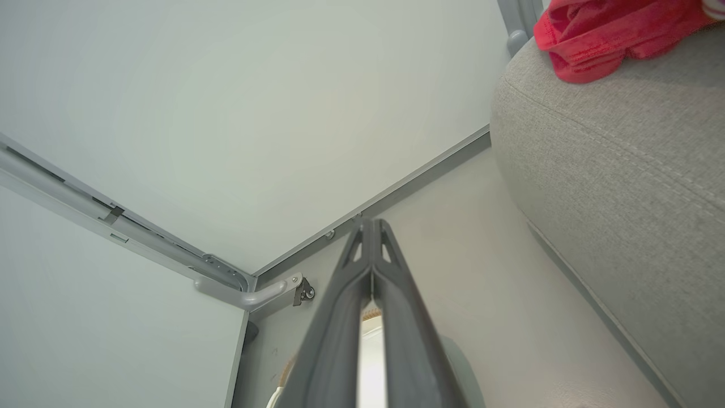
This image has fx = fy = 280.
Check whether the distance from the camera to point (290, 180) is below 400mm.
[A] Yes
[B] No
B
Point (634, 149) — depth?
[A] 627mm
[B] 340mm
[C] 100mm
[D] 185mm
D
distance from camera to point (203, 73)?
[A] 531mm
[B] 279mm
A
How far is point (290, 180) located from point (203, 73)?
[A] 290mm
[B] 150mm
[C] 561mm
A
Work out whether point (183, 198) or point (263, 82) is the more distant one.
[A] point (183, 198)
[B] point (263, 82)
A
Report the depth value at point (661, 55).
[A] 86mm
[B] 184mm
B
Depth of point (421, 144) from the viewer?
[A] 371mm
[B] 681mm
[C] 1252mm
B
